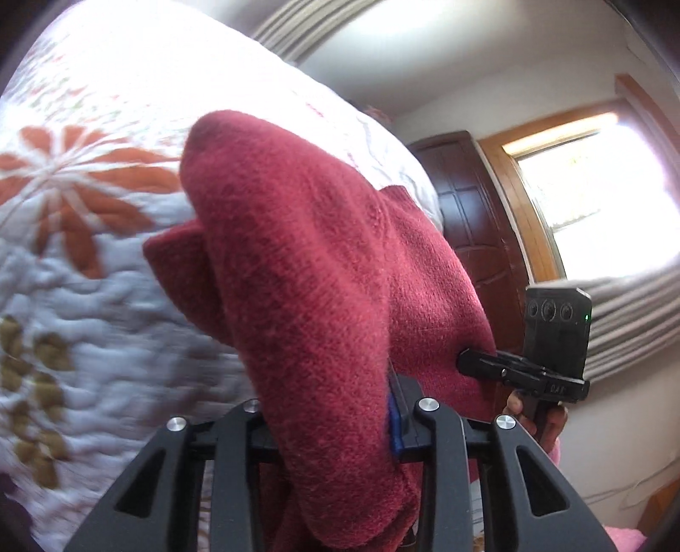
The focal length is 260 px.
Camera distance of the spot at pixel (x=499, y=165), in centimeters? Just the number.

122.5

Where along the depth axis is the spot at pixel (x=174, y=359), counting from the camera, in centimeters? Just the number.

13.5

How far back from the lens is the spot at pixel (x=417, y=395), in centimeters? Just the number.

8.6

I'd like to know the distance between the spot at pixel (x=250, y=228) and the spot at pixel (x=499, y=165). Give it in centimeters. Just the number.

168.1

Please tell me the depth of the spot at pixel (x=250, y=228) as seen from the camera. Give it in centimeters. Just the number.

6.5

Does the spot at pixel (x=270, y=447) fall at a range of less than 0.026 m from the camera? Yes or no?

no

